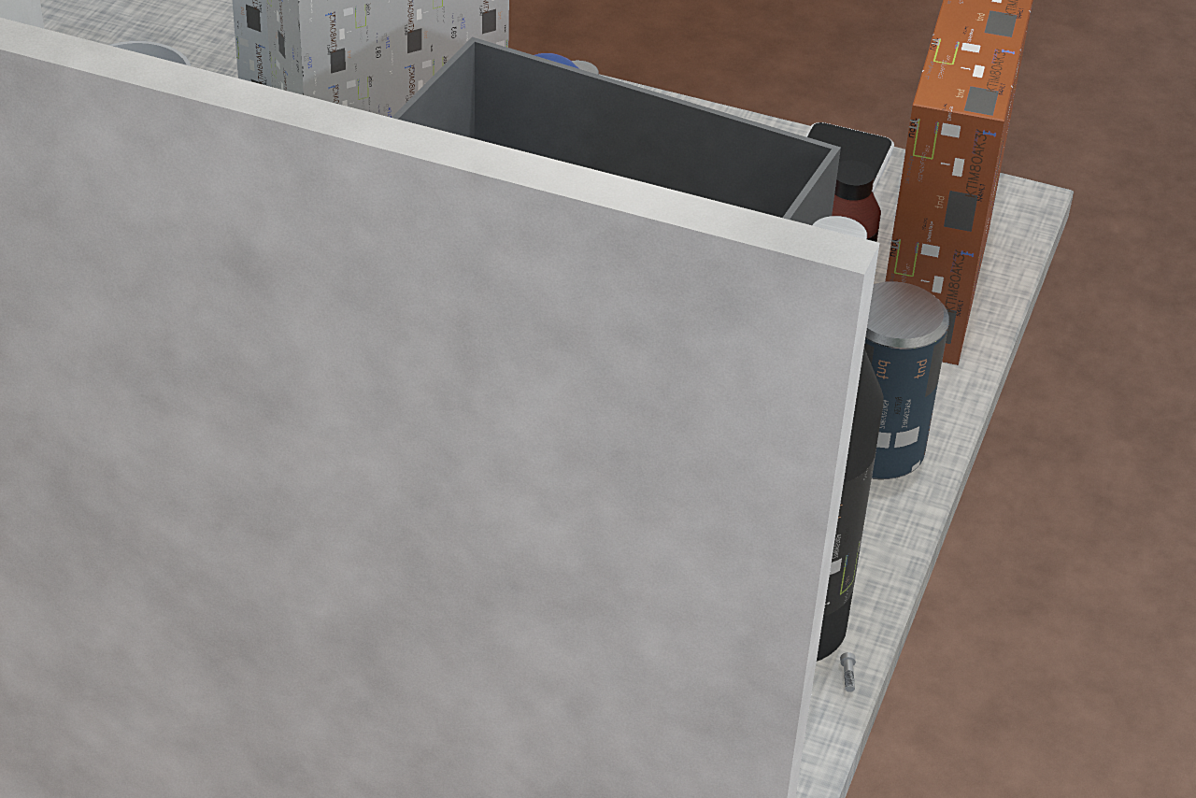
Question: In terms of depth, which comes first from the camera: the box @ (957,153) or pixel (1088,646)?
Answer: box @ (957,153)

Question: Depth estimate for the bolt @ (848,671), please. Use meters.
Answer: 1.37

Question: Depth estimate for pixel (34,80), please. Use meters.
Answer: 0.90

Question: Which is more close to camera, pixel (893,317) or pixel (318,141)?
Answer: pixel (318,141)

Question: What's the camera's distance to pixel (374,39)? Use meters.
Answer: 1.59

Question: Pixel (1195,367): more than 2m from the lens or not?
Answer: yes

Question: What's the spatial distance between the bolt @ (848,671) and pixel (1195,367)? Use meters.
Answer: 1.52

